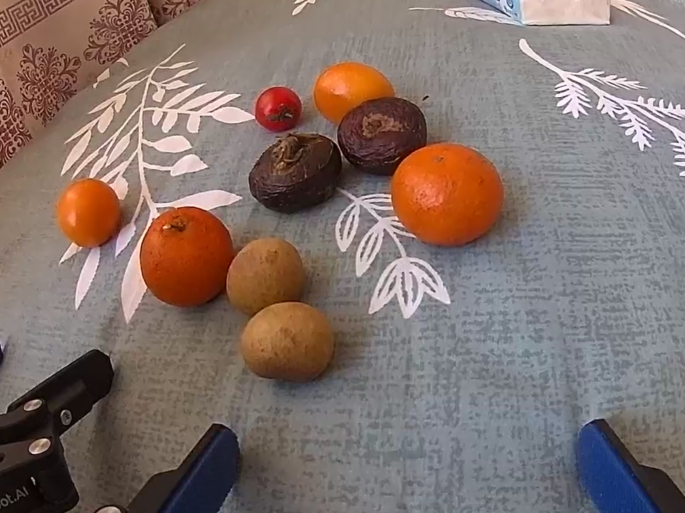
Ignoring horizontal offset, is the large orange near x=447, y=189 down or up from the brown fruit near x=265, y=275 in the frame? up
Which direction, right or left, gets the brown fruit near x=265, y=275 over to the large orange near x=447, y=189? right
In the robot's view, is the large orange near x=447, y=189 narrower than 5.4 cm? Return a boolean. true
